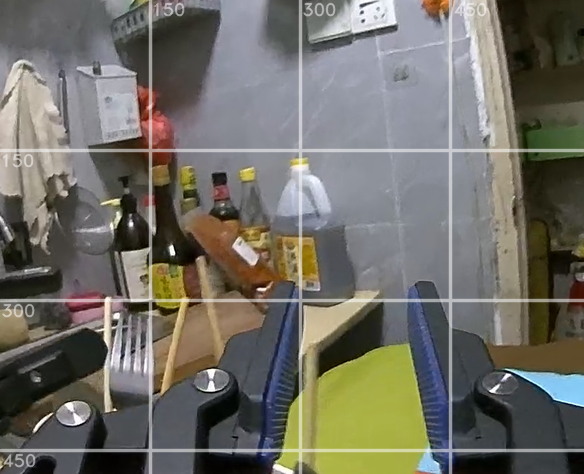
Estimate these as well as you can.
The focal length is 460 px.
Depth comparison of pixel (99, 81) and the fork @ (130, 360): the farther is pixel (99, 81).
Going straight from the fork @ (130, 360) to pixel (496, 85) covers 666 mm.
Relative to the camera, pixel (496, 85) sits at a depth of 660 mm.
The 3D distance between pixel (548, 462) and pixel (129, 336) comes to 243 mm.
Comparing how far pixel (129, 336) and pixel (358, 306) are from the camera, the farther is pixel (358, 306).
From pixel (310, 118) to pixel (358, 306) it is 351 mm.
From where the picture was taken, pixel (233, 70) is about 900 mm away.
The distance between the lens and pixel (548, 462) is 62 mm.
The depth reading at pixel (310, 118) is 829 mm.
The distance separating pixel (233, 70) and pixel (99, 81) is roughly 280 mm.
